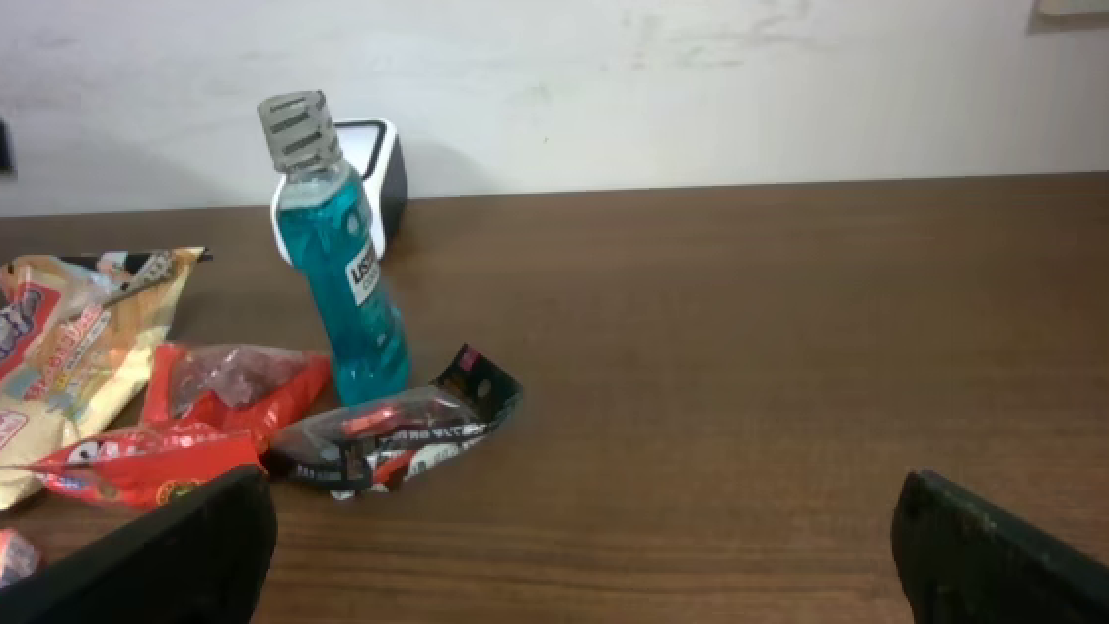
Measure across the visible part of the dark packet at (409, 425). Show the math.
Physical size ≈ 11.6 cm
Endpoints: (294, 479), (511, 379)
Size in pixels = √((511 - 294)² + (479 - 379)²) = 239 px
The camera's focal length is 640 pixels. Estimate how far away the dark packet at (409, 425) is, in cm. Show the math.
Depth = focal length · physical size / size in pixels = 640 · 11.6 / 239 = 31.1 cm
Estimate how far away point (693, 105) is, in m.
0.581
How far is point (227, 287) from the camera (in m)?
0.516
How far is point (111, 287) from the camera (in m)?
0.383
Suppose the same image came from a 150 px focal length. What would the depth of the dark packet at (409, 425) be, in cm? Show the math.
Depth = focal length · physical size / size in pixels = 150 · 11.6 / 239 = 7.3 cm
